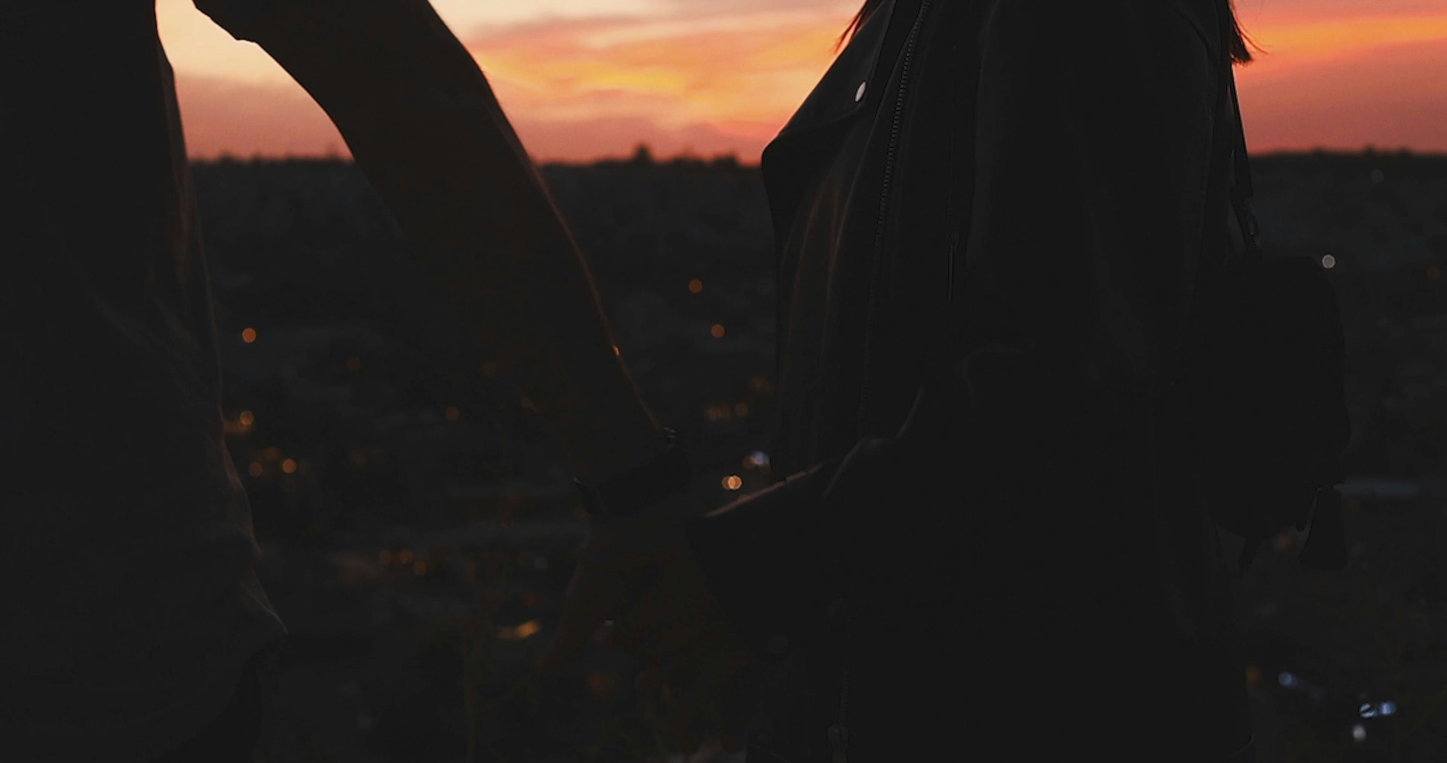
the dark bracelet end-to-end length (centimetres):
6.5
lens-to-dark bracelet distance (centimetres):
105.5
